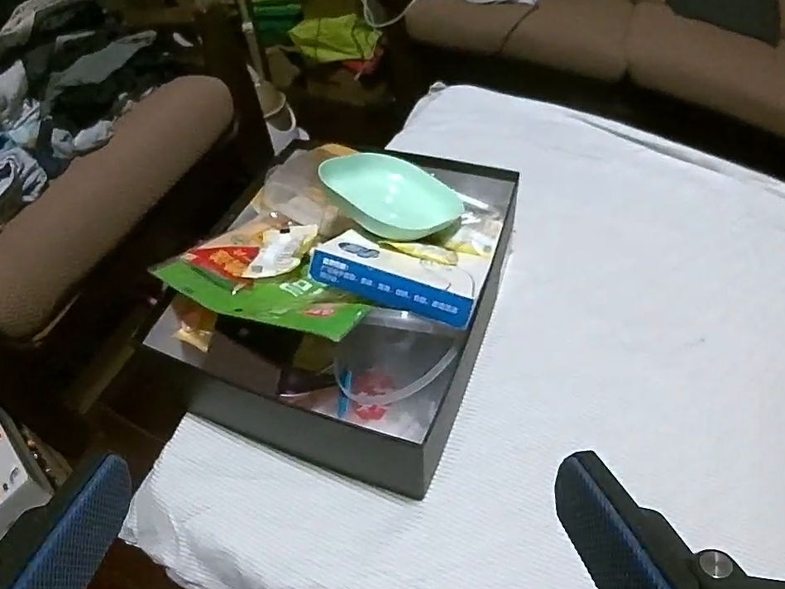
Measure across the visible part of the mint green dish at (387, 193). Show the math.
Real size ≈ 13.9 cm
Edges: (318, 173), (460, 223)
Size in pixels = √((460 − 318)² + (223 − 173)²) = 151 px
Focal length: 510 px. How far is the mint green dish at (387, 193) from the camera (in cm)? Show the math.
Distance = focal length × real size / size in pixels = 510 × 13.9 / 151 = 46.9 cm
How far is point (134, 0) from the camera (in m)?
1.10
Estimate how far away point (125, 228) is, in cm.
89.5
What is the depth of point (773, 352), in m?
0.45
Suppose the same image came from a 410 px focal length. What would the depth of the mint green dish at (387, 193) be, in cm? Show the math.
Distance = focal length × real size / size in pixels = 410 × 13.9 / 151 = 37.7 cm
